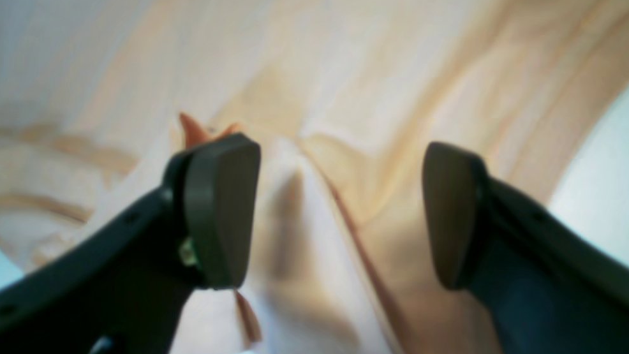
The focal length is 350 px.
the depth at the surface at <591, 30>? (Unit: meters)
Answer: 0.137 m
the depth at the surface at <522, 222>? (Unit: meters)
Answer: 0.070 m
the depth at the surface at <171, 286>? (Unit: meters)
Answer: 0.085 m
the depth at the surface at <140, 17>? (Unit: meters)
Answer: 0.257 m
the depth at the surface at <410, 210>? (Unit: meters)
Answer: 0.160 m
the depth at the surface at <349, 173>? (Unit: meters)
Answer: 0.171 m
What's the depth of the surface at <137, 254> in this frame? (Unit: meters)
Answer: 0.073 m
